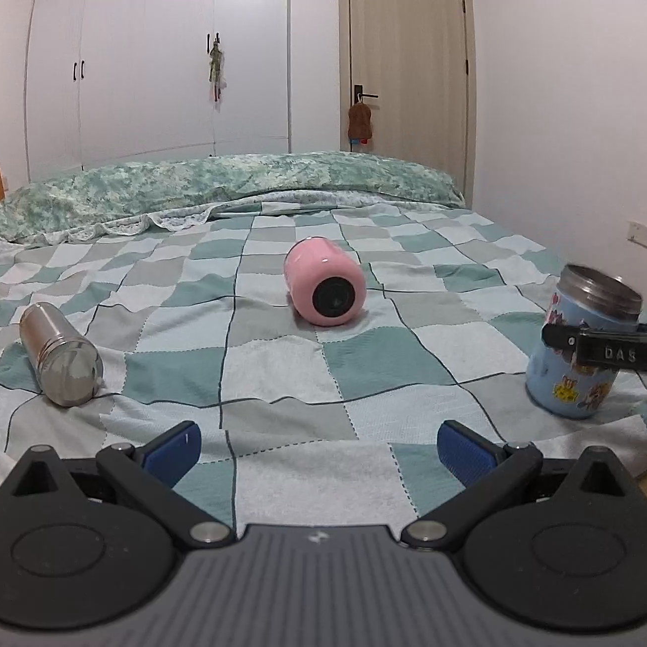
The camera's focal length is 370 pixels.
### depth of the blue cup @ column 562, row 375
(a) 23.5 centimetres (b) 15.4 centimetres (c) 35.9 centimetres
a

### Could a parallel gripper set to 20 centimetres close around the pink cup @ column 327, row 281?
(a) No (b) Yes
b

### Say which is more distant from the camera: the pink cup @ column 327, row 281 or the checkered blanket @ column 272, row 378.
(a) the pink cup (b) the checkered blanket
a

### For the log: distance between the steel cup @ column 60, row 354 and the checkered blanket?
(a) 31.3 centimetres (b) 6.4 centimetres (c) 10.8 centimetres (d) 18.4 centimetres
d

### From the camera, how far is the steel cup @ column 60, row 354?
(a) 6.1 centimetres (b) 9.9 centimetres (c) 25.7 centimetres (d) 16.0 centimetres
c

